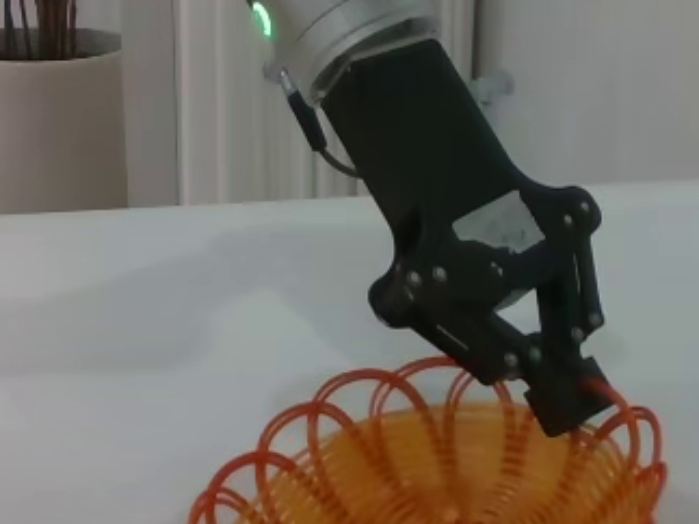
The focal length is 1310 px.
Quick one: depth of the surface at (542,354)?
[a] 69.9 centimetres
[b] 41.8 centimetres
b

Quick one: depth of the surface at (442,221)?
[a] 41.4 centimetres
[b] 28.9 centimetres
a

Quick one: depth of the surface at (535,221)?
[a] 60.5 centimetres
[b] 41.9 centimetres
b

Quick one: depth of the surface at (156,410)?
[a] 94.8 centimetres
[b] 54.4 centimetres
b

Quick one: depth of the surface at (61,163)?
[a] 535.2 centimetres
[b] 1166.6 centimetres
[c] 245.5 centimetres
c

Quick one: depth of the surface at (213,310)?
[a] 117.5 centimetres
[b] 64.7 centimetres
b

